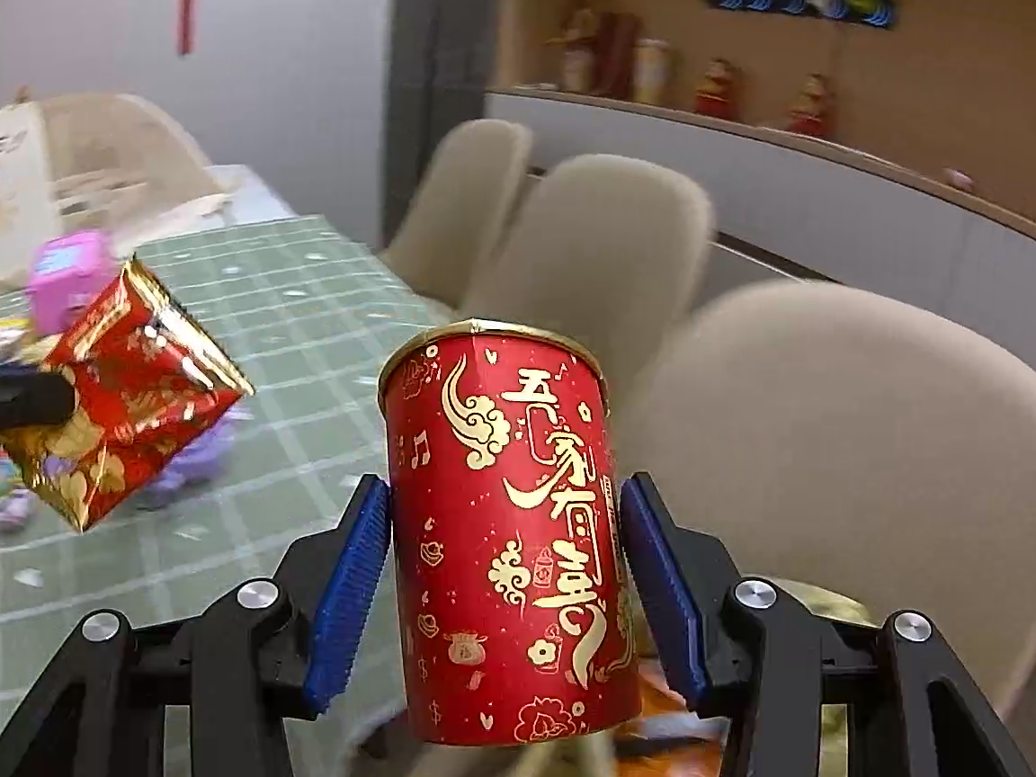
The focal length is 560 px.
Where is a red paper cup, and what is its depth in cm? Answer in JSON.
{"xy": [515, 631], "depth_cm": 8.9}
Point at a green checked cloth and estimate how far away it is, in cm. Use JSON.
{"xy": [141, 567], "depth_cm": 21.5}
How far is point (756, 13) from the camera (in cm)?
98.4
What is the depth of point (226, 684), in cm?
5.5
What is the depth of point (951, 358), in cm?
28.9
